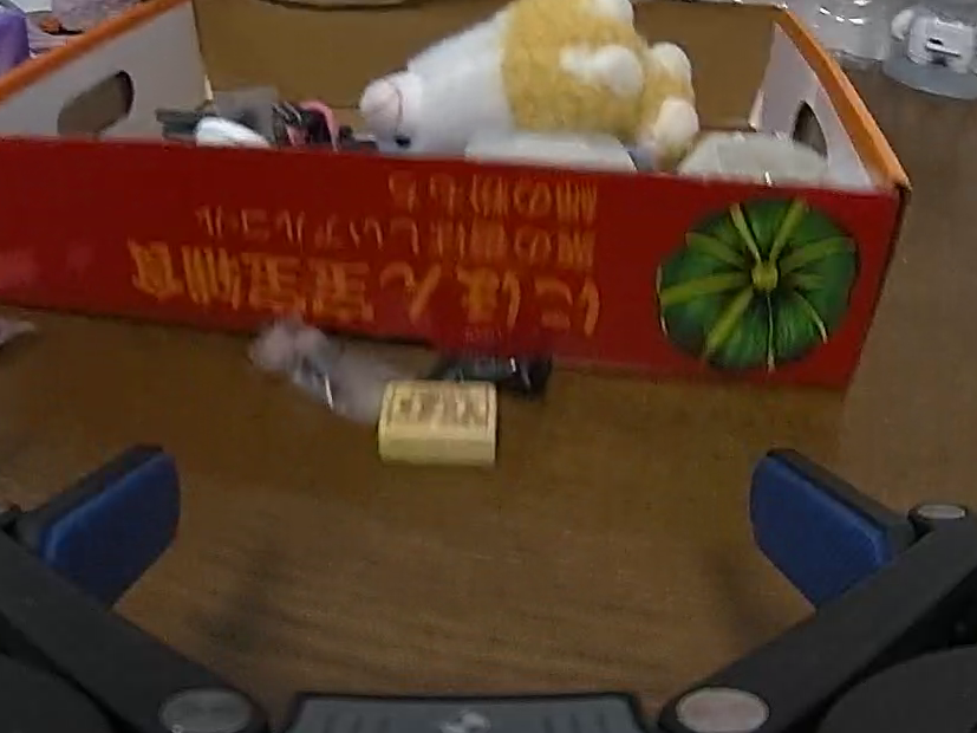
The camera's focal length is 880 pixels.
On which side should I place a label so it stays clear of the red cardboard box at (66, 202), right or left? right
Would the centre of the photo get closer to the red cardboard box at (66, 202) if the red cardboard box at (66, 202) were nudged slightly rightward? yes
